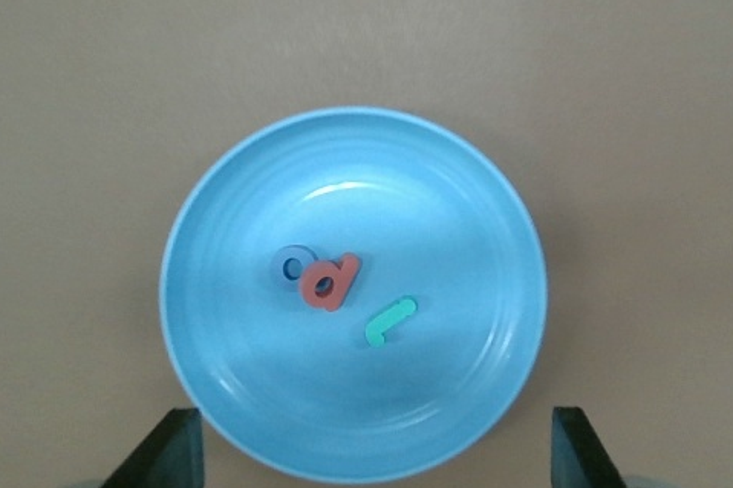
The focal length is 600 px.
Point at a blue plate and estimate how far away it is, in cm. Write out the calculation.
Pixel: (378, 185)
Edge pixels: (161, 295), (545, 295)
Size in pixels = 545 - 161 = 384 px
Real size ~ 19.8 cm
Distance from the camera = focal length * real size / size in pixels = 600 * 19.8 / 384 = 30.9 cm
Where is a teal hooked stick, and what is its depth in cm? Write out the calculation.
Pixel: (406, 305)
Edge pixels: (368, 341), (410, 297)
Size in pixels = sqrt((410 - 368)**2 + (341 - 297)**2) = 61 px
Real size ~ 3.4 cm
Distance from the camera = focal length * real size / size in pixels = 600 * 3.4 / 61 = 33.4 cm
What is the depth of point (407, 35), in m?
0.323
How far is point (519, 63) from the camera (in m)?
0.327
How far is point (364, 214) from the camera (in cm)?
32.5
